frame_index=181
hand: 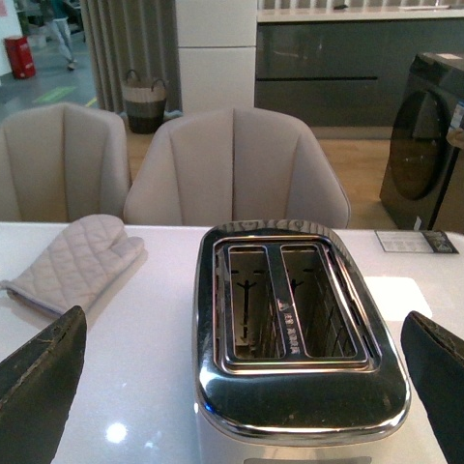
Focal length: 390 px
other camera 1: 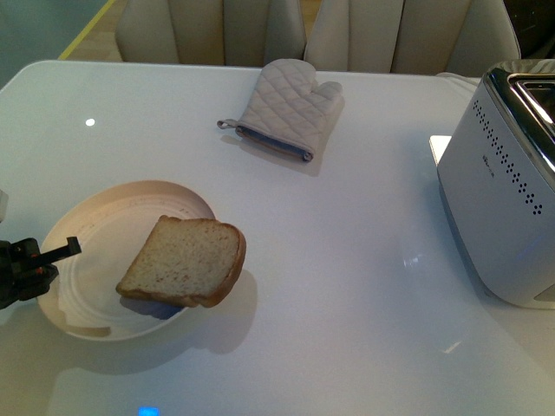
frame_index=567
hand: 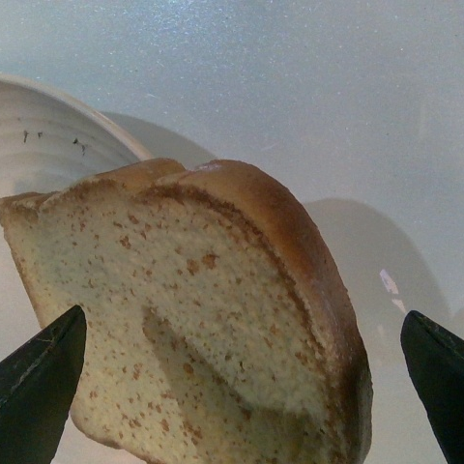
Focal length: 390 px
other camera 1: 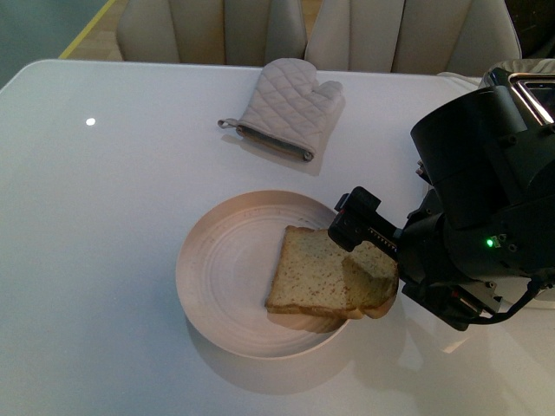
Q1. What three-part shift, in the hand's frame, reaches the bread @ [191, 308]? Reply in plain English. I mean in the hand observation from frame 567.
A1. 0.013 m left, 0.003 m up and 0.002 m forward to reach the bread @ [191, 308].

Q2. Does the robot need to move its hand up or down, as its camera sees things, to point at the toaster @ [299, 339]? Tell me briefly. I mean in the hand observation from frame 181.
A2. Down.

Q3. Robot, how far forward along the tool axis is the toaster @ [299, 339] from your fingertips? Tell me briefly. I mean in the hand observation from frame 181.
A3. 0.140 m along the approach axis.

